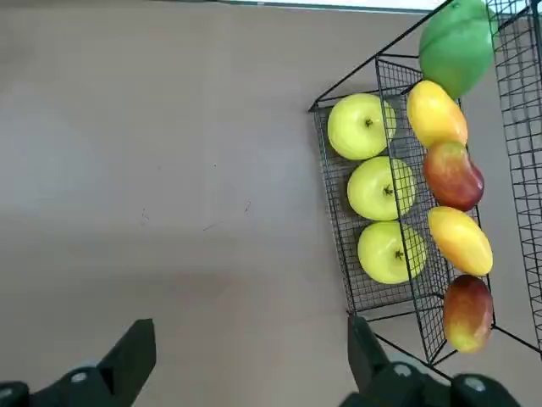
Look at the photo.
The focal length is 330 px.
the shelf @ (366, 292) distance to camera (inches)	24.8
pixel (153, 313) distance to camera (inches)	24.2
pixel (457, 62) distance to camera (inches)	14.6
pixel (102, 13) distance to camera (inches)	23.7
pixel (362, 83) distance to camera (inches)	24.5
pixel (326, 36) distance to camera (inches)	24.5
